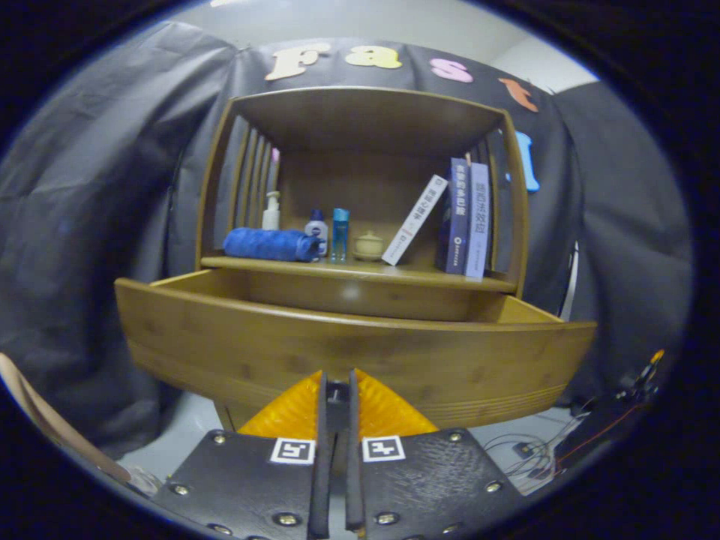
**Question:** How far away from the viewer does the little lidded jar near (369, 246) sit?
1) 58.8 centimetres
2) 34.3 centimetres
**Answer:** 1)

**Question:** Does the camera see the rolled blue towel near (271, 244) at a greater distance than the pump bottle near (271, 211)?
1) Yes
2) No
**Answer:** 2)

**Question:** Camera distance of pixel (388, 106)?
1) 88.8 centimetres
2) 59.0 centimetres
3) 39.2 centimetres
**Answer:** 3)

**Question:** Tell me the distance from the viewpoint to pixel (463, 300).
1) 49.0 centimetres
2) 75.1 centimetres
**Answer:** 1)

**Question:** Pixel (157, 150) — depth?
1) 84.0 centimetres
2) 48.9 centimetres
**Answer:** 2)

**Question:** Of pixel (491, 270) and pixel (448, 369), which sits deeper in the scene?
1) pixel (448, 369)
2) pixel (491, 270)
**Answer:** 2)

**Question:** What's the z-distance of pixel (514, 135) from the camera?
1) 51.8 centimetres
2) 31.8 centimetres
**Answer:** 2)

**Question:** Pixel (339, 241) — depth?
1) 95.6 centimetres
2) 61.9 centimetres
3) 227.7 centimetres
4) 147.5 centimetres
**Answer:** 2)

